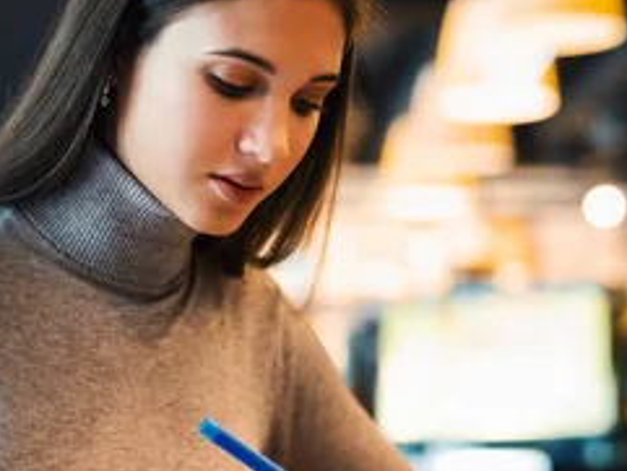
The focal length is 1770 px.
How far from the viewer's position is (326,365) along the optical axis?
5.64 ft

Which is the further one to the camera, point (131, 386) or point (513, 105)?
point (513, 105)

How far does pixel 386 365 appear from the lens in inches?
171

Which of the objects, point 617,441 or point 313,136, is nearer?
point 313,136

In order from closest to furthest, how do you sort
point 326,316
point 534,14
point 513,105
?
point 534,14 < point 513,105 < point 326,316

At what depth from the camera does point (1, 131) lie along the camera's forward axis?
1.51 meters

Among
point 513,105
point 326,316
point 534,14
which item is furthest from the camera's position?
point 326,316

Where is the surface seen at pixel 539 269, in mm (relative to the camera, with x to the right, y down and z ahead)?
(1808, 275, 14335)

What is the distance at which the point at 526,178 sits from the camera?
1508cm

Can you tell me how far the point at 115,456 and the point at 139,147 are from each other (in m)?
0.26

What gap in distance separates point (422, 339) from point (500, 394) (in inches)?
9.0

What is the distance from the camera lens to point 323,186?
5.56ft

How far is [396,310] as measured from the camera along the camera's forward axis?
431cm

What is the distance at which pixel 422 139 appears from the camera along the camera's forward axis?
7.39m

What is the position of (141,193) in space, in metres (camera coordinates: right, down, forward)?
(-0.14, -0.03, 1.47)

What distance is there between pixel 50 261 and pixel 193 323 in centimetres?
15

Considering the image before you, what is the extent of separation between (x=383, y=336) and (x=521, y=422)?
0.39m

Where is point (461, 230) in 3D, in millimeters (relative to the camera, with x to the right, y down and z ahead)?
(866, -28, 10472)

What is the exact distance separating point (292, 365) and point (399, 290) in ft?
35.0

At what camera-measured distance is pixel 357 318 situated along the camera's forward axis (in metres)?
4.93

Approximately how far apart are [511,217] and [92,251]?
12.5 metres

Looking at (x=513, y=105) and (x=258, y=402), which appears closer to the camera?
(x=258, y=402)

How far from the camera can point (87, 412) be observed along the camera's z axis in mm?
1378
